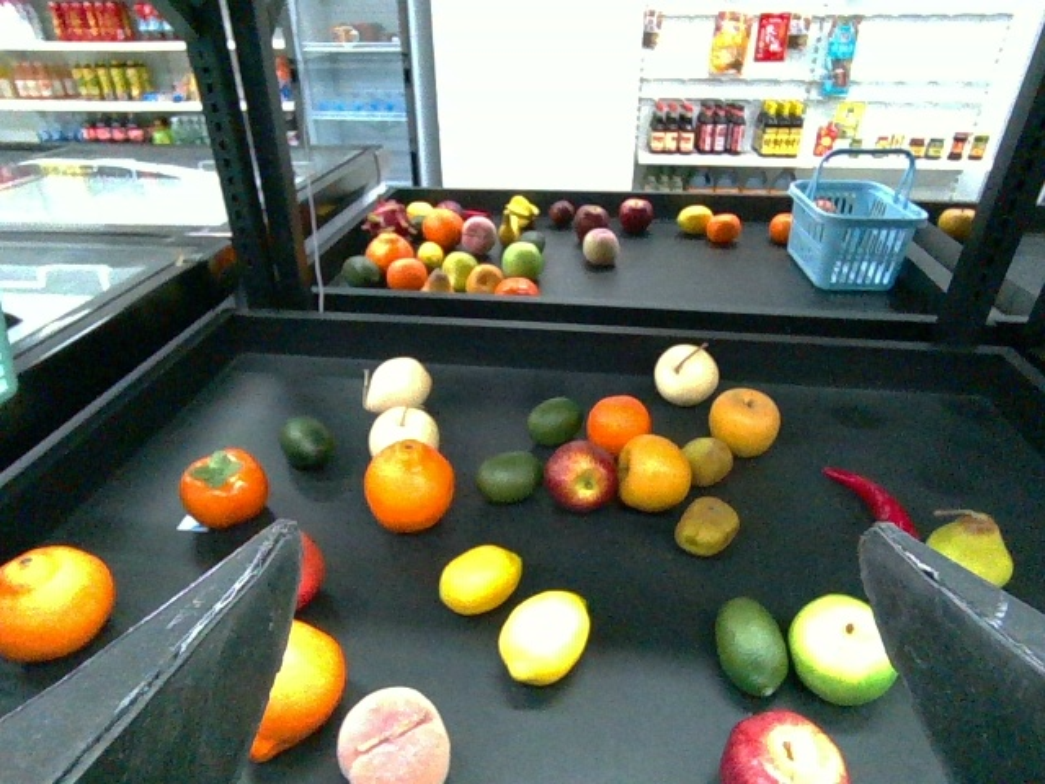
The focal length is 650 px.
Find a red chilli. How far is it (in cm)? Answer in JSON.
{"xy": [887, 510], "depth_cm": 70.5}
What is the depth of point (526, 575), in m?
0.656
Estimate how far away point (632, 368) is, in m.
1.024
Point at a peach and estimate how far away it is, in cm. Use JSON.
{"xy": [394, 742], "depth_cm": 44.2}
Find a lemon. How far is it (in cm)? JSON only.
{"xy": [480, 579], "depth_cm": 59.9}
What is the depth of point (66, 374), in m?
0.790
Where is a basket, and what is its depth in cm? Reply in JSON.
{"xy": [851, 249], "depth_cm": 134.0}
